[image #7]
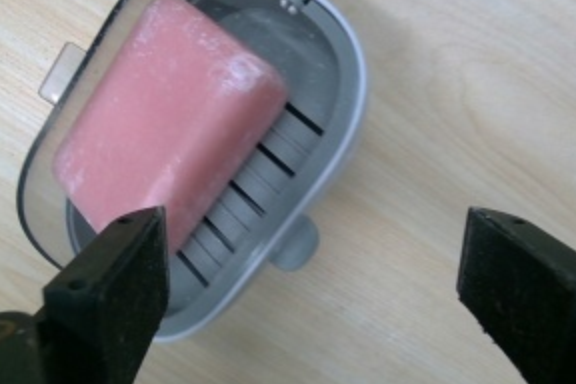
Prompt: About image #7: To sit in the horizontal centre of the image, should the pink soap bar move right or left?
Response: Right

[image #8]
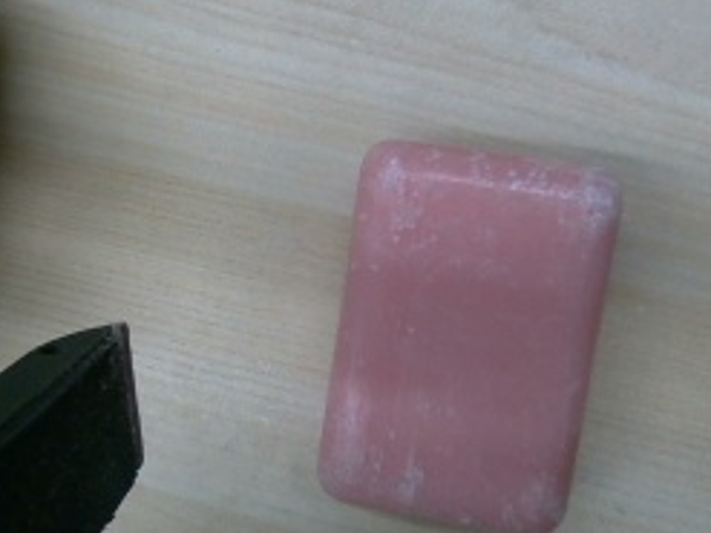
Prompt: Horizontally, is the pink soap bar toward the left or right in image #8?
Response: Right

